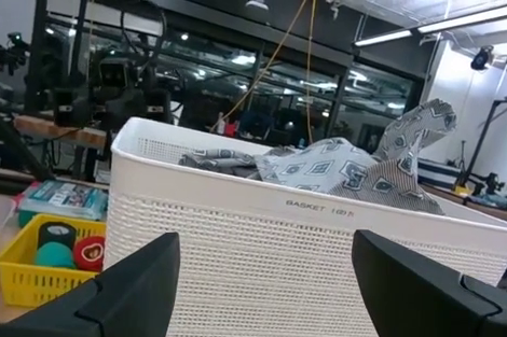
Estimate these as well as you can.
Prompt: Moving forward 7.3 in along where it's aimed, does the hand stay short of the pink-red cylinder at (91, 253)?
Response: yes

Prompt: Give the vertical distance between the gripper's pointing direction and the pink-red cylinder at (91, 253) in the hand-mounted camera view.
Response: down by 6.1 in

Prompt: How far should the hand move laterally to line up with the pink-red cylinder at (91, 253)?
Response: left by 7.4 in

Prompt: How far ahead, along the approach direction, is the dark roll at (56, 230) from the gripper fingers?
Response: ~12.3 in

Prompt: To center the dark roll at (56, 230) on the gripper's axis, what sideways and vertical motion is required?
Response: left by 9.9 in, then down by 5.9 in

